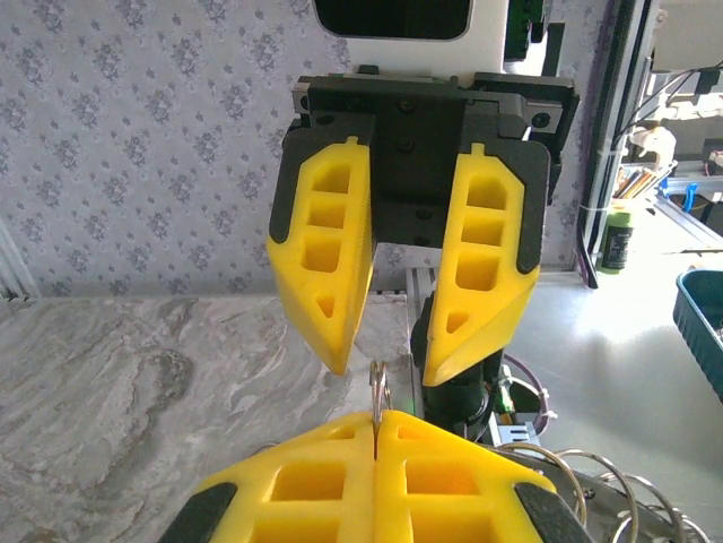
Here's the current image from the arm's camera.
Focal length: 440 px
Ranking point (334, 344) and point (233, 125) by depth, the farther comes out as point (233, 125).
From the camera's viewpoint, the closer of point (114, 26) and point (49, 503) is point (49, 503).
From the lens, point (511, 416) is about 19.9 in away.
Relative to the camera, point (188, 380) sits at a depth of 22.5 in.
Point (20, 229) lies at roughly 30.8 in from the camera.
